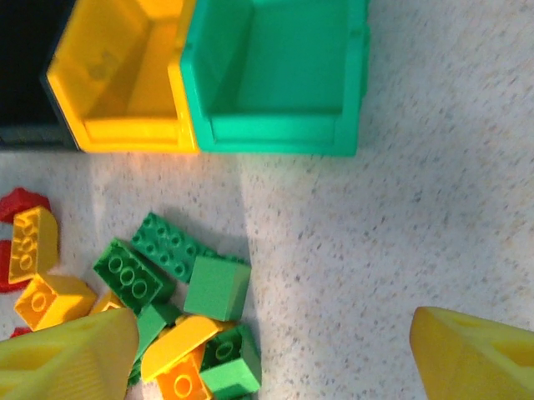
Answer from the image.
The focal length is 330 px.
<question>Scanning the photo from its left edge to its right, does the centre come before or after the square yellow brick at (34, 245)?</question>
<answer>After</answer>
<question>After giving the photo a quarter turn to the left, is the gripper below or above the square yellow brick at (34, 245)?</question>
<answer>Above</answer>
